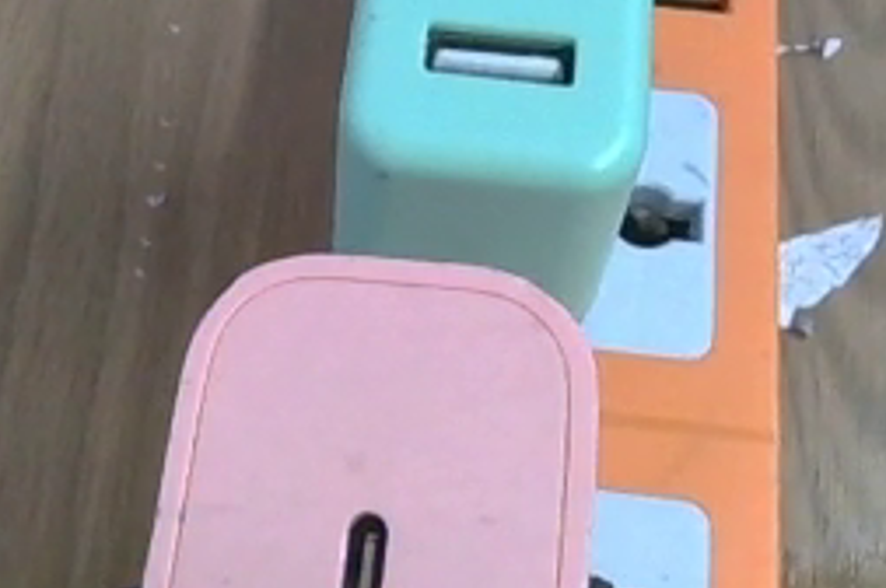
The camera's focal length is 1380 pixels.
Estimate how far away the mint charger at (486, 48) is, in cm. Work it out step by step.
Physical size ≈ 2.5 cm
Edge pixels: (354, 28), (648, 74)
Size in the image = √((648 − 354)² + (74 − 28)²) = 298 px
Depth = focal length × physical size / size in the image = 1380 × 2.5 / 298 = 11.6 cm
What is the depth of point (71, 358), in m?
0.18
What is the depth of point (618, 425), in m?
0.15
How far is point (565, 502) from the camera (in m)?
0.09
